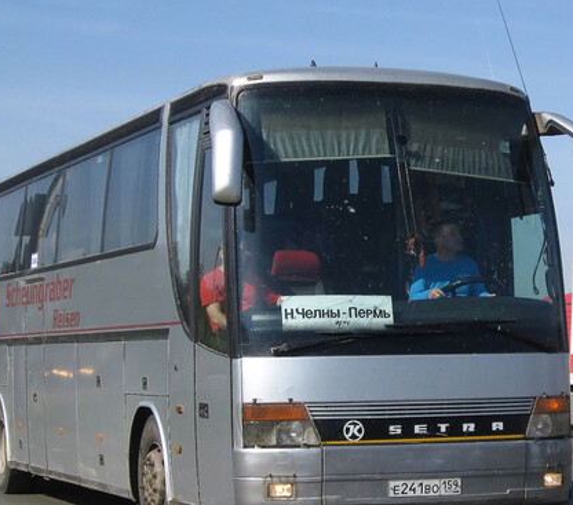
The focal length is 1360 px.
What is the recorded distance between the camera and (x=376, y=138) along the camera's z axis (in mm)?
9157

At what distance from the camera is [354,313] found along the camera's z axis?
343 inches

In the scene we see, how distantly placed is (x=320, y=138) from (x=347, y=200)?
48 cm

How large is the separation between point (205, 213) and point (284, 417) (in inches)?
64.7

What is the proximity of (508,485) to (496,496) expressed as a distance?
121mm

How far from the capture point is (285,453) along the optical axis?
28.2 ft

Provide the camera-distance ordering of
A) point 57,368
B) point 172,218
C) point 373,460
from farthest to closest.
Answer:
point 57,368
point 172,218
point 373,460

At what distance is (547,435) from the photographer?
360 inches

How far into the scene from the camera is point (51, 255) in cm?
1367

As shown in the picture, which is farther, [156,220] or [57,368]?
[57,368]

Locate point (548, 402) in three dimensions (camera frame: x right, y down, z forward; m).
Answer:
(1.77, 1.01, 9.17)

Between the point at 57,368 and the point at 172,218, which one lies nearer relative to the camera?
the point at 172,218

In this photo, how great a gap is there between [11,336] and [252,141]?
695cm

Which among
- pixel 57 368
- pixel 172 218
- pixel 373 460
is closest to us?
pixel 373 460

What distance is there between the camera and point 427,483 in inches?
344

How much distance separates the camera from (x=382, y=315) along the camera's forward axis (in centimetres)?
876

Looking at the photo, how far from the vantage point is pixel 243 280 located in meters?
8.77

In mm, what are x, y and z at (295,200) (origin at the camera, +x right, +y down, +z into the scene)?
(59, -342, 8904)

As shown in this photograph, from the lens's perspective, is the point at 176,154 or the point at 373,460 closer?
the point at 373,460

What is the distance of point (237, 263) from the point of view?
8.82 m

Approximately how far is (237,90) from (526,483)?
325cm

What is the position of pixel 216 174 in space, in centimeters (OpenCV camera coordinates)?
(-43, -48, 838)

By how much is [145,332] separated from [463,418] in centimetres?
299
